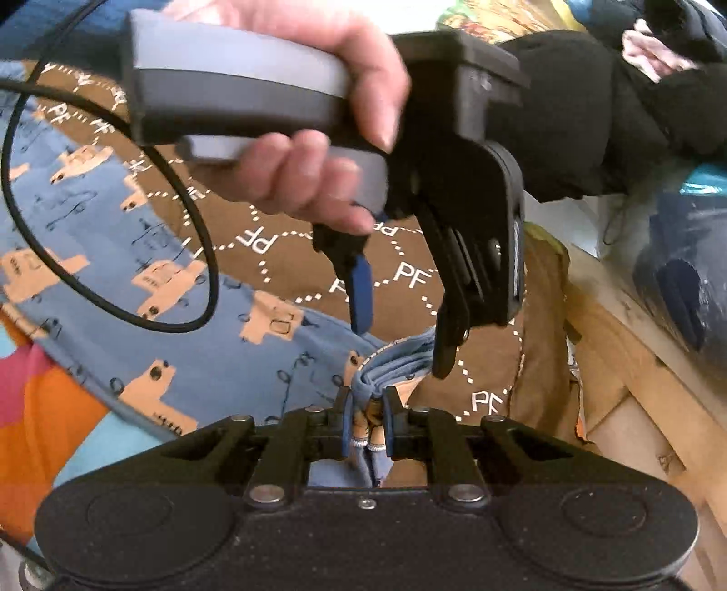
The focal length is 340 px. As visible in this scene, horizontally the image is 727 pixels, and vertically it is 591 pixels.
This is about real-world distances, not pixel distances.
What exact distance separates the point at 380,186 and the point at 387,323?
0.579 feet

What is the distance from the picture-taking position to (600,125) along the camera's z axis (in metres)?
0.29

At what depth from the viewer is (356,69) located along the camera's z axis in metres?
0.10

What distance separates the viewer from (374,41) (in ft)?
0.30

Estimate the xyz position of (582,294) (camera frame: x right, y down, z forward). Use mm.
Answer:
(350, -31, 476)

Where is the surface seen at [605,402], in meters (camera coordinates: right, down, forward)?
(0.300, 0.112, 0.344)

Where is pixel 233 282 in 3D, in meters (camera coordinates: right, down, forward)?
(-0.114, -0.026, 0.270)

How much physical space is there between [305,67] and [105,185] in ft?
0.92

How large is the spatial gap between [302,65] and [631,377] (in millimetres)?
448

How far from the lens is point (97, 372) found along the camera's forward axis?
0.13m

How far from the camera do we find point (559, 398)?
297mm

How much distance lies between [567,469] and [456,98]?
0.13 metres

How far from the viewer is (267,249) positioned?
309mm

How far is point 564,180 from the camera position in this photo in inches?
13.21

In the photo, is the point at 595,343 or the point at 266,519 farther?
the point at 595,343

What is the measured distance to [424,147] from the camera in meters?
0.14

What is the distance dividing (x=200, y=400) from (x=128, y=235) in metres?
0.17

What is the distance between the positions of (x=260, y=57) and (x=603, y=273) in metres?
0.60

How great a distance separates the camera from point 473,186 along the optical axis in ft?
0.43

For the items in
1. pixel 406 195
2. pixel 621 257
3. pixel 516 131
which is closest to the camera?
pixel 406 195

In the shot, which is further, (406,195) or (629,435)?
(629,435)

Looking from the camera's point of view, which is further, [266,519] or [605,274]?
[605,274]

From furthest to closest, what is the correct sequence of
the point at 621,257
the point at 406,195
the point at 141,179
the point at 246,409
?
1. the point at 621,257
2. the point at 141,179
3. the point at 246,409
4. the point at 406,195
